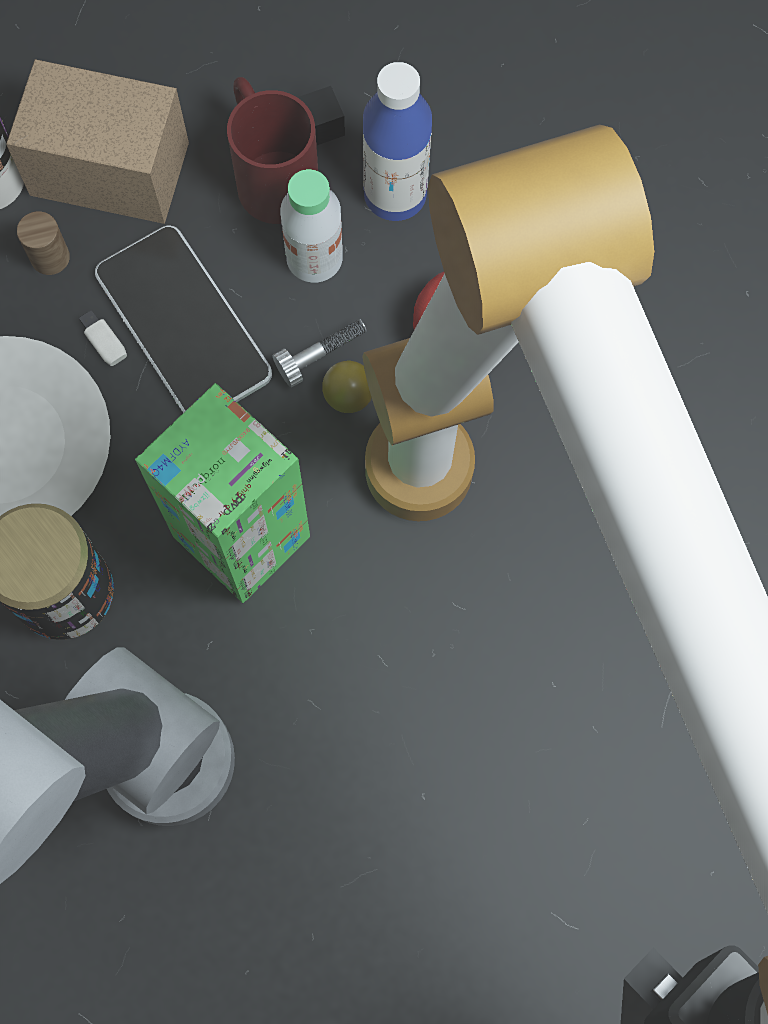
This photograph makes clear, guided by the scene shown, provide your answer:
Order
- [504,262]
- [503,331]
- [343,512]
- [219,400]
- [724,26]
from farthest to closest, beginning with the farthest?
[724,26] > [343,512] > [219,400] > [503,331] > [504,262]

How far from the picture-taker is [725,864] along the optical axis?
103.0 cm

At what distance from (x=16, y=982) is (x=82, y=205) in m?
0.595

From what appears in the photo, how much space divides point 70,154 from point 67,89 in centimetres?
5.6

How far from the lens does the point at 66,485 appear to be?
1094mm

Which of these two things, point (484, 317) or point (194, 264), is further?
point (194, 264)

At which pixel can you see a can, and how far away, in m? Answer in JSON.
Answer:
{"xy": [52, 572], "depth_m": 0.973}

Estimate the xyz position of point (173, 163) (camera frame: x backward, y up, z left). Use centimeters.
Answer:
(-115.3, 27.6, 16.7)

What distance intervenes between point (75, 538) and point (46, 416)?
0.172 meters

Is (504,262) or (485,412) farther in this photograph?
(485,412)

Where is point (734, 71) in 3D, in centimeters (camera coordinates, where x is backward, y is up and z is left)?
(-121.2, 36.7, -29.2)

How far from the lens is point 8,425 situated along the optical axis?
1.115 metres

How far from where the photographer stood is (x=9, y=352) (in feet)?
3.680

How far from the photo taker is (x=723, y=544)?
0.537 m

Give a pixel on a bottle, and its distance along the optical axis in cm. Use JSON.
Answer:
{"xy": [396, 144], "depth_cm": 106.1}

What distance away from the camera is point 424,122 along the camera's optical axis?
1.059m

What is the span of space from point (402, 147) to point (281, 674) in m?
0.396

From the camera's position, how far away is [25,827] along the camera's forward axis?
2.120 ft

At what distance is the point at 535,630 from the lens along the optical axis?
3.533 ft
